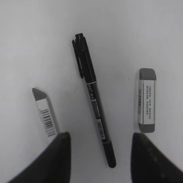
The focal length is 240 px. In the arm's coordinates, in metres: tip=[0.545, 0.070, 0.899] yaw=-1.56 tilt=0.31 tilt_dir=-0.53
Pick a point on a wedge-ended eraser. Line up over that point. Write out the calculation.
Wedge-ended eraser: at (45, 118)
Going straight down, the gripper lands at: (78, 107)
Offset right in the picture: about -0.032 m
Offset up in the picture: about -0.007 m
Picture right, in the arm's axes = (cos(yaw), sin(yaw)) = (cos(-1.56), sin(-1.56)) = (0.011, -1.000)
Picture up, in the arm's axes = (-sin(yaw), cos(yaw)) = (1.000, 0.011)
Move = offset right * picture right + offset up * picture up = -0.032 * (0.011, -1.000) + (-0.007) * (1.000, 0.011) = (-0.007, 0.032) m
Goal = tip + move = (0.545, 0.070) + (-0.007, 0.032) = (0.538, 0.102) m
Distance to move = sqrt((-0.007)^2 + 0.032^2) = 0.033 m
Already lined up (within 0.02 m)? 0.033 >= 0.02, so no
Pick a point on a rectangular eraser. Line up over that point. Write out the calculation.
Rectangular eraser: at (146, 100)
Going straight down, the gripper lands at: (78, 107)
Offset right in the picture: about 0.069 m
Offset up in the picture: about 0.006 m
Picture right, in the arm's axes = (cos(yaw), sin(yaw)) = (cos(-1.56), sin(-1.56)) = (0.011, -1.000)
Picture up, in the arm's axes = (-sin(yaw), cos(yaw)) = (1.000, 0.011)
Move = offset right * picture right + offset up * picture up = 0.069 * (0.011, -1.000) + 0.006 * (1.000, 0.011) = (0.007, -0.069) m
Goal = tip + move = (0.545, 0.070) + (0.007, -0.069) = (0.552, 0.001) m
Distance to move = sqrt(0.007^2 + (-0.069)^2) = 0.069 m
Already lined up (within 0.02 m)? 0.069 >= 0.02, so no
